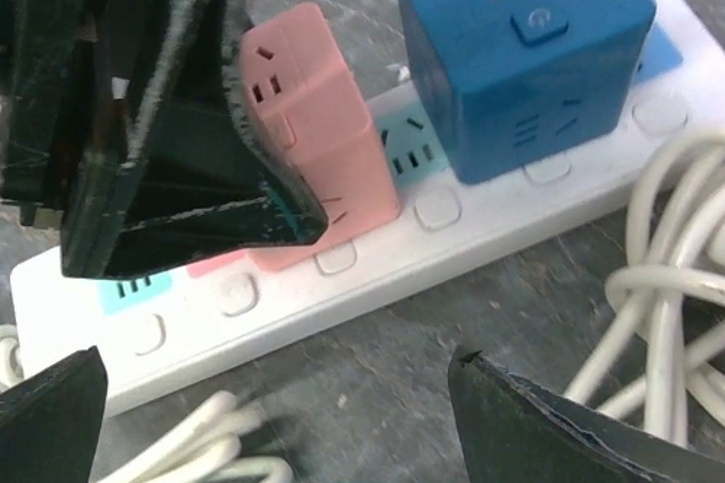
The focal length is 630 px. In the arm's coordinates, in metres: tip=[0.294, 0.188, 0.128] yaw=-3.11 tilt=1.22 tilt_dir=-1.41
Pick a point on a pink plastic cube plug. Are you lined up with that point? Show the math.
Pink plastic cube plug: at (309, 100)
Spot straight below the gripper: (376, 417)
Error right in the picture ~ 0.003 m
Error up in the picture ~ 0.086 m
Picture right, in the arm's axes = (cos(yaw), sin(yaw)) = (cos(-3.11), sin(-3.11)) = (-1.000, -0.032)
Picture up, in the arm's axes = (-sin(yaw), cos(yaw)) = (0.032, -1.000)
Move = error right * picture right + error up * picture up = 0.003 * (-1.000, -0.032) + 0.086 * (0.032, -1.000) = (0.000, -0.086) m
Target = tip + move = (0.294, 0.188) + (0.000, -0.086) = (0.294, 0.102) m
Distance to move = sqrt(0.000**2 + (-0.086)**2) = 0.086 m
Lined up (within 0.02 m)? 0.086 >= 0.02, so no
